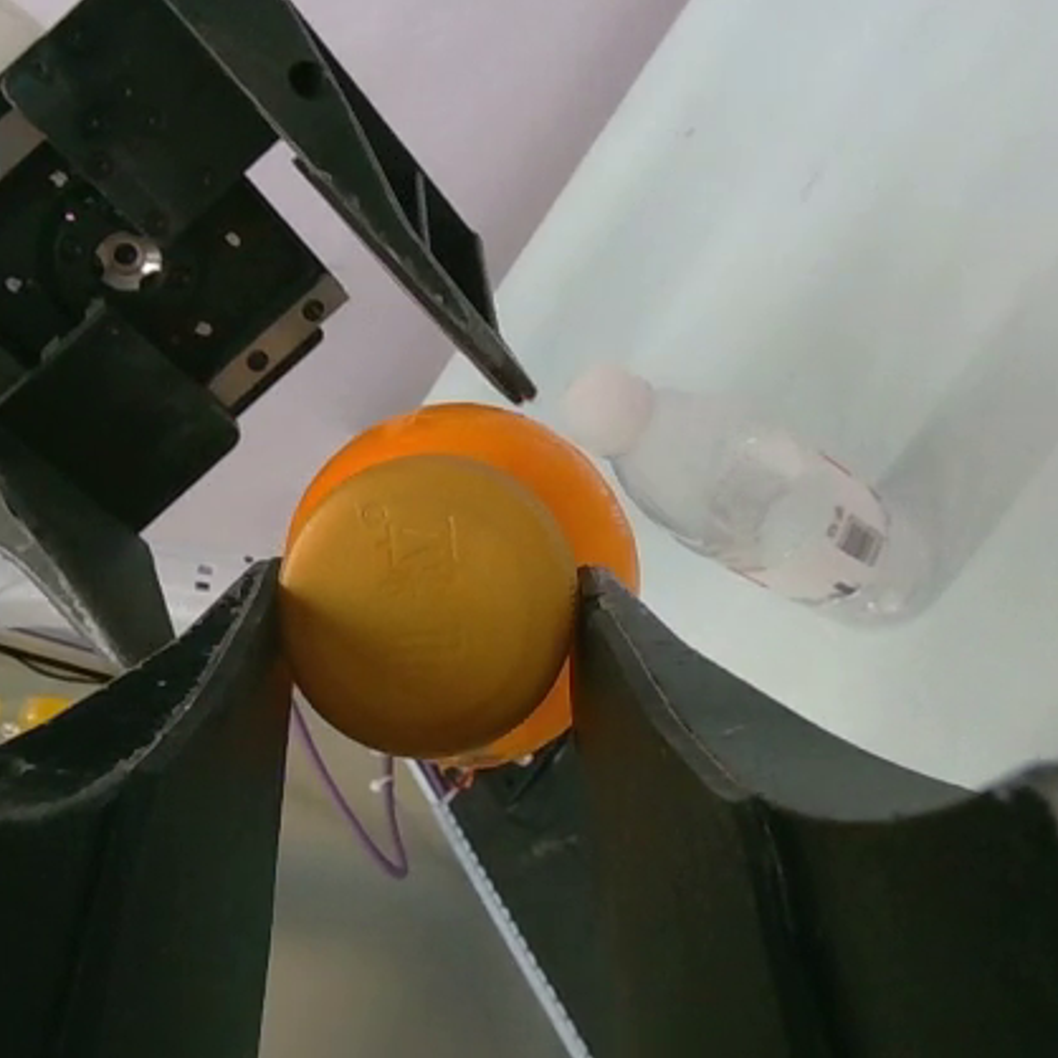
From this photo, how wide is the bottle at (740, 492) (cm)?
About 6.0 centimetres, judging by the image.
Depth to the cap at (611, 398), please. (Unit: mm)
I'd estimate 366 millimetres.
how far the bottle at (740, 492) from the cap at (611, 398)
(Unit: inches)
Just about 2.8 inches.
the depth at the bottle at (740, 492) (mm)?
About 391 millimetres from the camera.
